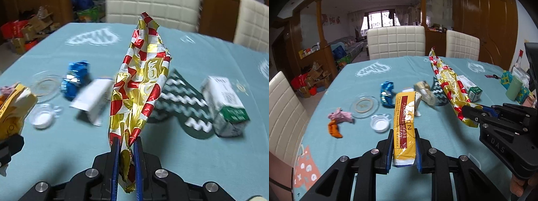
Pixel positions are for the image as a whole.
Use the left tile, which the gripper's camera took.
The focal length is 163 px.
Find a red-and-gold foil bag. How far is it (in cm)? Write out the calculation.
Position in the image: (141, 83)
Edges: (110, 98), (154, 109)
Span in the image = sqrt((154 - 110)^2 + (109 - 98)^2) = 45 px
Physical span ≈ 4.0 cm
Depth = focal length * physical span / span in the image = 163 * 4.0 / 45 = 14.5 cm
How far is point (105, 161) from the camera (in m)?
0.090
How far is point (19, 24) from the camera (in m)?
1.784
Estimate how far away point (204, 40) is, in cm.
46.2
